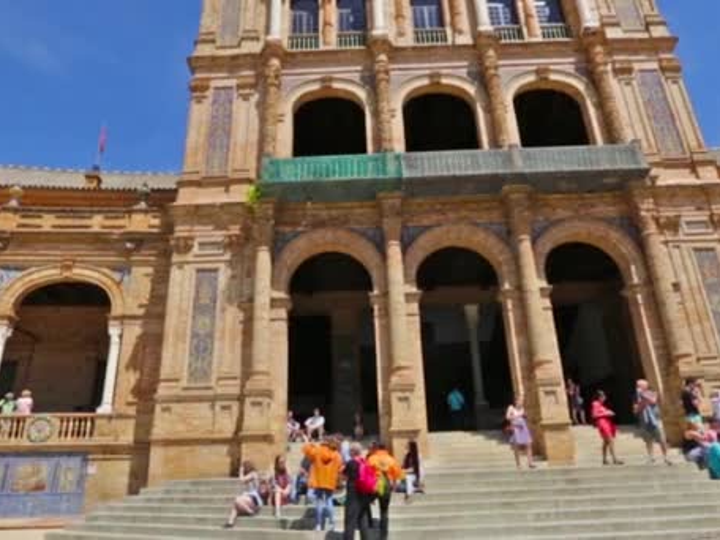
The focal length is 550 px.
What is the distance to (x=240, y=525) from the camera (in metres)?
9.40

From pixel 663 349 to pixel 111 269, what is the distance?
15590 mm

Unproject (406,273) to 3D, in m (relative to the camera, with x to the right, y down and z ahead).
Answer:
(1.26, 0.11, 15.01)

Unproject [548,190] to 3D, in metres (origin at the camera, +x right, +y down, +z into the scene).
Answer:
(5.29, -2.24, 15.56)

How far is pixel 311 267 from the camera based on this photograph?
1790 cm

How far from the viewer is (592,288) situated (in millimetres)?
18452

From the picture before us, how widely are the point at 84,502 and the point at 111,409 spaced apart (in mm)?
2330

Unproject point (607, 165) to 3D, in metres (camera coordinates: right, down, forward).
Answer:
(6.79, -2.89, 15.27)

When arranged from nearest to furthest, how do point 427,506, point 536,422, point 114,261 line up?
point 427,506
point 536,422
point 114,261

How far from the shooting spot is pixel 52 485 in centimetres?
1365

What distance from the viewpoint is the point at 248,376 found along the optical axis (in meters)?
14.0

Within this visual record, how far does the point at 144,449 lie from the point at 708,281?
1557cm

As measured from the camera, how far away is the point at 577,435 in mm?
13367

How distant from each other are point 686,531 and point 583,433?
218 inches

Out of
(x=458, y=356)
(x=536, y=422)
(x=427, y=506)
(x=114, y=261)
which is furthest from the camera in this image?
(x=458, y=356)

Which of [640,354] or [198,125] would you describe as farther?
[198,125]

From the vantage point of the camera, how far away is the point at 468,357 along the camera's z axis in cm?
1966

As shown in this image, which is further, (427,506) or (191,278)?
(191,278)

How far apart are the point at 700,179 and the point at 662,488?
10364 millimetres

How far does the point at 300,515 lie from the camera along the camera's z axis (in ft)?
30.4

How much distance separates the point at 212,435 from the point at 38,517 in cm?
463

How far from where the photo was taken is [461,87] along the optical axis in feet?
60.3

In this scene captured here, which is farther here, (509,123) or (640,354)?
(509,123)
